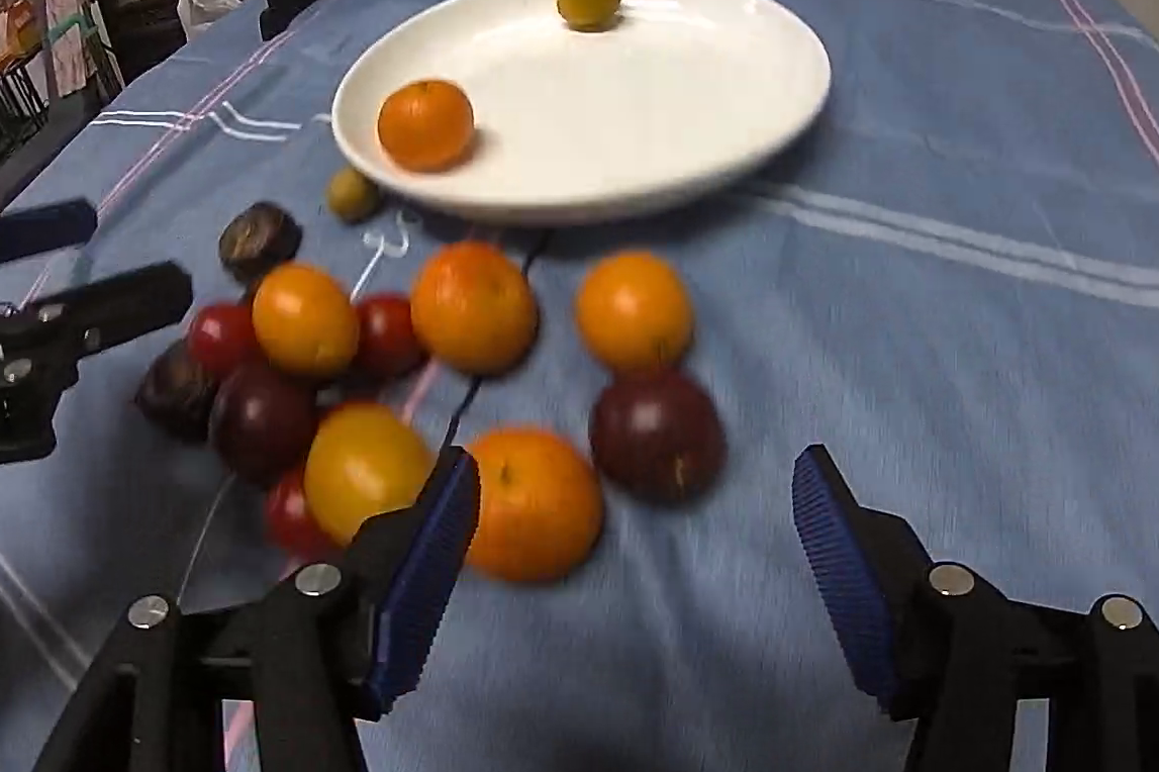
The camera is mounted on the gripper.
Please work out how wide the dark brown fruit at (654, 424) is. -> about 1.4 inches
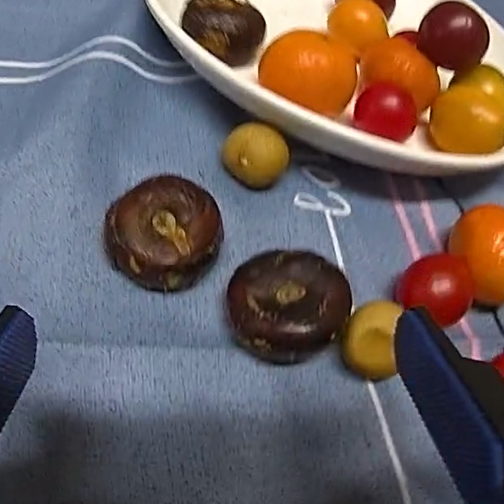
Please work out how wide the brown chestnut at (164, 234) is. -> about 1.6 inches
